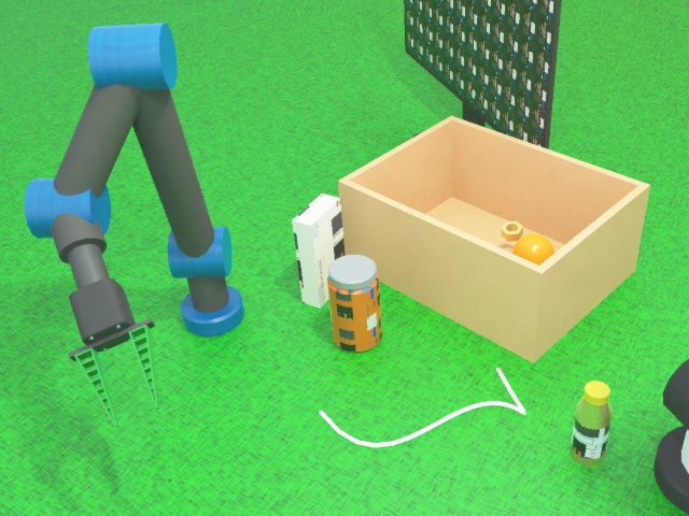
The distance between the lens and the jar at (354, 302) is 1.2 m.
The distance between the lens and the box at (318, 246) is 1.3 m.
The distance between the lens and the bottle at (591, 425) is 1.0 m.
